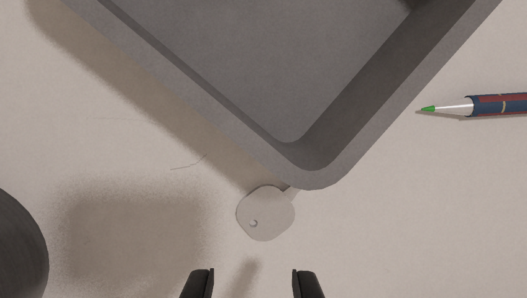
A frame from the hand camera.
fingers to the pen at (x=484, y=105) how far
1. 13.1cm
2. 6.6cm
1. 13.1cm
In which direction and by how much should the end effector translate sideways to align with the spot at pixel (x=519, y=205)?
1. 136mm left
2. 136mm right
2. 136mm right
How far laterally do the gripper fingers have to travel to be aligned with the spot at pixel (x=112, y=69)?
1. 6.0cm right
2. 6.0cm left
2. 6.0cm left
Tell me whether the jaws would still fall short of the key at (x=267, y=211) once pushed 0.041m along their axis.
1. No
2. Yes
2. Yes
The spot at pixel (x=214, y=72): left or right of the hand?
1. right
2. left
2. left
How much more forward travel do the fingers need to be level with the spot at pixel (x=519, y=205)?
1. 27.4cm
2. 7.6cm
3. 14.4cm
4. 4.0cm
2. 7.6cm
